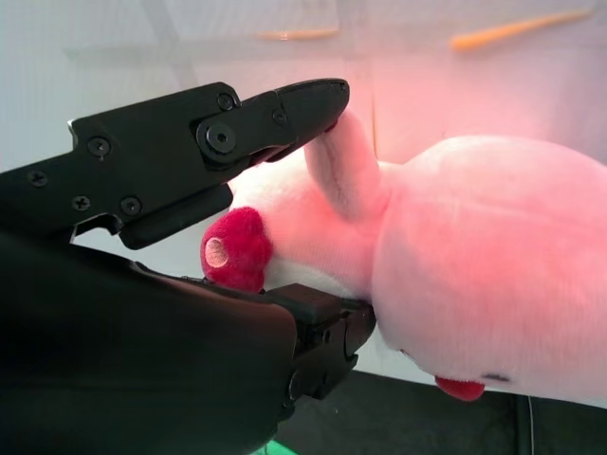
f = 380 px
Please determine how far apart the surface at (160, 294) and the surface at (477, 263) are.
A: 6.5 cm B: 10.2 cm
B
depth from camera for the doll @ (474, 285)
A: 6.2 cm B: 17.5 cm C: 8.8 cm D: 12.4 cm
D
How much is the distance from the surface at (528, 253) to the doll @ (474, 285)?
A: 7.7 cm B: 2.0 cm C: 4.9 cm D: 3.1 cm
B
Could you estimate how far the surface at (528, 253) is from the camera?
A: 11.9 cm B: 6.6 cm
A
Given the surface at (524, 275) and the surface at (541, 76), return the one closer to the camera.
A: the surface at (524, 275) B: the surface at (541, 76)
A
Give me the direct distance from the surface at (476, 108) to the surface at (524, 275).
A: 13.7 cm B: 8.0 cm
B
Checking: how far is the surface at (160, 294) from my camera right now?
A: 4.3 cm B: 2.9 cm C: 2.0 cm D: 6.3 cm
D
Depth reading at the surface at (476, 108)?
A: 16.2 cm B: 33.0 cm C: 23.1 cm D: 11.4 cm
A
